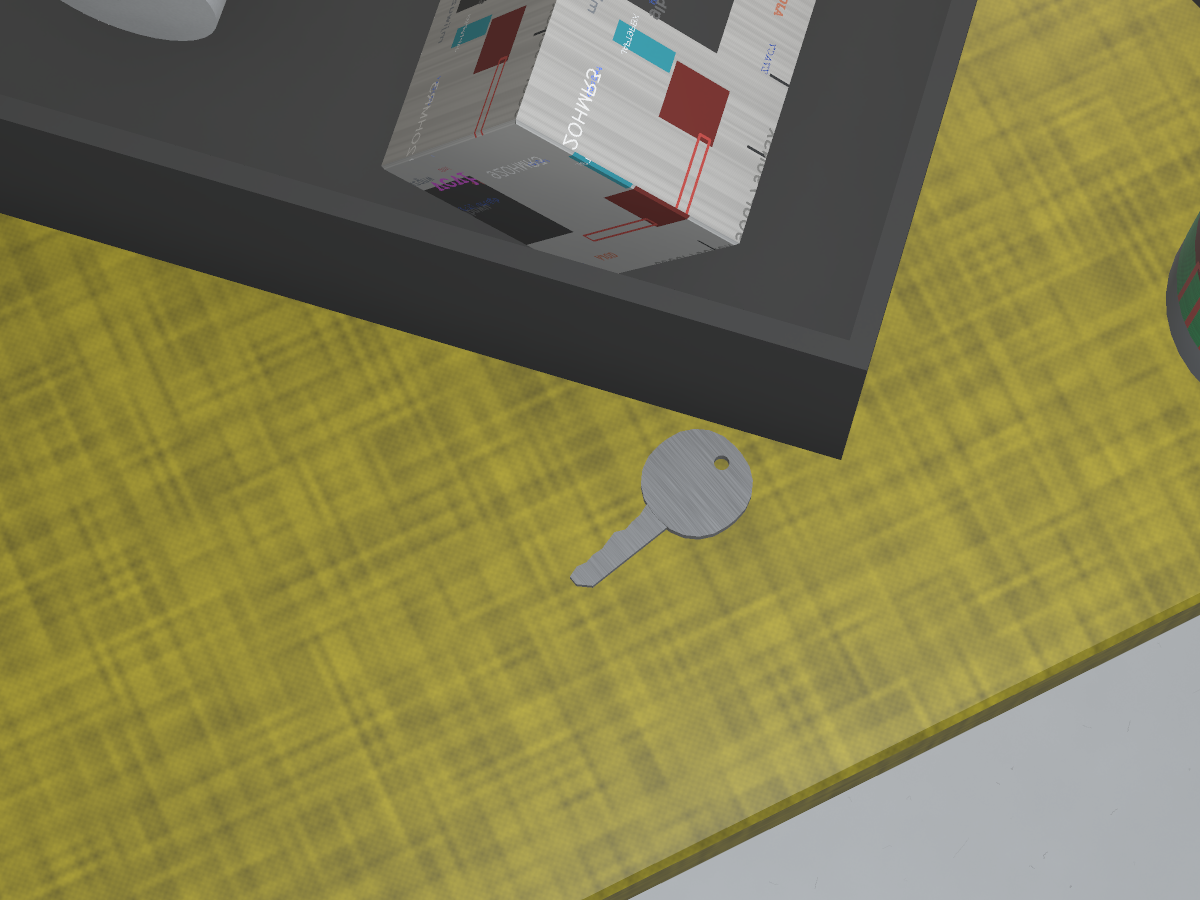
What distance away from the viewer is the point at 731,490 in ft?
2.37

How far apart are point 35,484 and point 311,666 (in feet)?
0.29

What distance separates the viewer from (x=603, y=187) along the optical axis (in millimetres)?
673

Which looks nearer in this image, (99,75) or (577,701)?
(577,701)

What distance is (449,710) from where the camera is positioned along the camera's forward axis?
2.326ft

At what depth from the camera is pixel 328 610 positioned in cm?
71.6

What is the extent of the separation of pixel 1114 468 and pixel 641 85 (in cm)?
16.5

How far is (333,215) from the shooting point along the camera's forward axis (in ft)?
2.19

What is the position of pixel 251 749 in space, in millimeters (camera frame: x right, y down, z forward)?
(-88, 76, 706)

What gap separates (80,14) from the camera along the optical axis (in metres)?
0.76

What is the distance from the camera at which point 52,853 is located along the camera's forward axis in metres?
0.70

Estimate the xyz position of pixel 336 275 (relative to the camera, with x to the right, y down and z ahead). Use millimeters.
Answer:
(-67, -44, 710)

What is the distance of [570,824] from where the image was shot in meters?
0.70

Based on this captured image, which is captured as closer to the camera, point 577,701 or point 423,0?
point 577,701

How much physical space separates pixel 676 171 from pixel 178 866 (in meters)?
0.21

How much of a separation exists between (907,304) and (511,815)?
17.1 cm

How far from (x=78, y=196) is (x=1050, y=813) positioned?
0.81 m

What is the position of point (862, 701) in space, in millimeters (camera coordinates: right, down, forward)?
(67, 64, 709)

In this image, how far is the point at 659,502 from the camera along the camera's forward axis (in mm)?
721

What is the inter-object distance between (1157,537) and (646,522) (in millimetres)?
132
